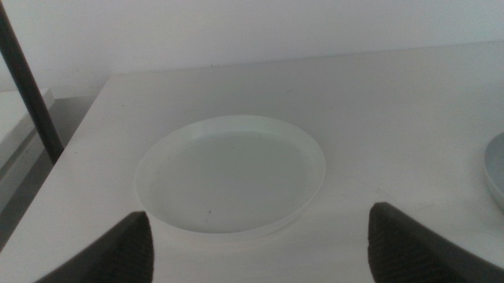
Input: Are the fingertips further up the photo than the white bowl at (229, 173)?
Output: Nope
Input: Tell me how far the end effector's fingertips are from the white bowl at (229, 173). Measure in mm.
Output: Around 252 mm
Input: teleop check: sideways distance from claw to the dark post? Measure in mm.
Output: Left 242 mm
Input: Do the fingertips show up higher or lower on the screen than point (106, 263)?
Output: Higher
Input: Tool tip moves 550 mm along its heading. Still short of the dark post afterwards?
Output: Nope
